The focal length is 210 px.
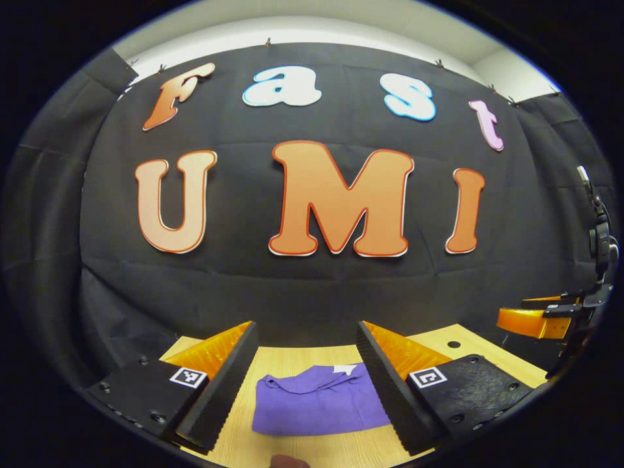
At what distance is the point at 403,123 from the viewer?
45.9cm

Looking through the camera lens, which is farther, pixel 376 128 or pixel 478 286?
pixel 478 286

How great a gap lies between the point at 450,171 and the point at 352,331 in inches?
25.13

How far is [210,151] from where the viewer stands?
0.443 meters

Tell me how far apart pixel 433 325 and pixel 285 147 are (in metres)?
0.833

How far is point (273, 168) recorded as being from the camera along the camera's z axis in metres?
0.469

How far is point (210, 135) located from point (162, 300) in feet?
1.860

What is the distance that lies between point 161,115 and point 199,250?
501 mm

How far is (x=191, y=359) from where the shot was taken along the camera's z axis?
2.74 inches

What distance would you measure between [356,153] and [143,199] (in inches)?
23.67

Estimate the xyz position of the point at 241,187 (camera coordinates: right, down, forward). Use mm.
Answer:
(-169, -128, 468)

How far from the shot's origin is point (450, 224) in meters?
0.531

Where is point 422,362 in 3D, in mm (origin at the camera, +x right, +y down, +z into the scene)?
(52, 67, 69)

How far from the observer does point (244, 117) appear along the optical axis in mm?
431

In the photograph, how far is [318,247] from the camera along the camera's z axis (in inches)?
20.34

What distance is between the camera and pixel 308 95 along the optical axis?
16.97 inches

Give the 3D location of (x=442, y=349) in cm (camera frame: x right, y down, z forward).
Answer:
(48.9, 48.0, 54.4)

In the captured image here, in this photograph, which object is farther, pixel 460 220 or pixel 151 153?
pixel 460 220

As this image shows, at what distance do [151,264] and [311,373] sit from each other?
1.984 feet

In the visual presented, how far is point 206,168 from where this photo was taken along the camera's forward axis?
0.454m

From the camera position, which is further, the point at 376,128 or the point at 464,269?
the point at 464,269
